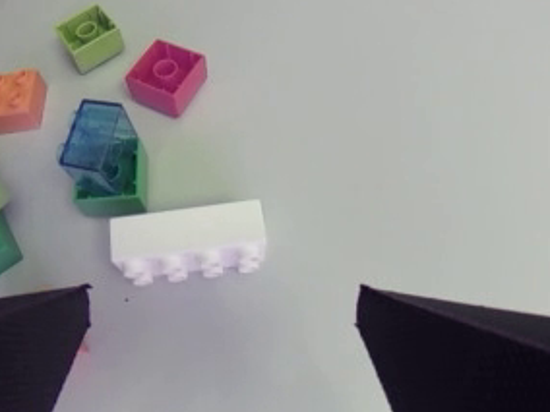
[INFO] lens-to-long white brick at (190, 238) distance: 17 cm
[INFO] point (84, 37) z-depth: 23 cm
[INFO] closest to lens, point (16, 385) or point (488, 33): point (16, 385)
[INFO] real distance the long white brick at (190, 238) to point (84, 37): 15 cm
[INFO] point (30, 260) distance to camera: 19 cm
